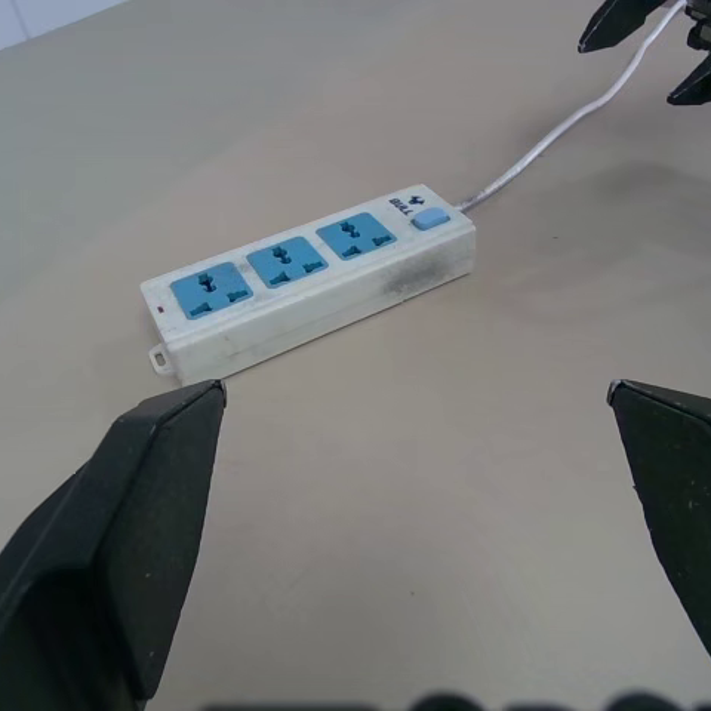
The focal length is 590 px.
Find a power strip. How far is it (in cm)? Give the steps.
Pixel: (233, 310)
Opposite edges: (162, 337), (473, 224)
Apparent size = √((473 − 162)² + (337 − 224)²) = 331 px
True size ≈ 17.1 cm
Distance = focal length × true size / apparent size = 590 × 17.1 / 331 = 30.5 cm
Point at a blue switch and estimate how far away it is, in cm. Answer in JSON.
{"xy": [430, 218], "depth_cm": 31.6}
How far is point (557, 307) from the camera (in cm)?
31.2
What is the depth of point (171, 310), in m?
0.284
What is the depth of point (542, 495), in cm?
23.6
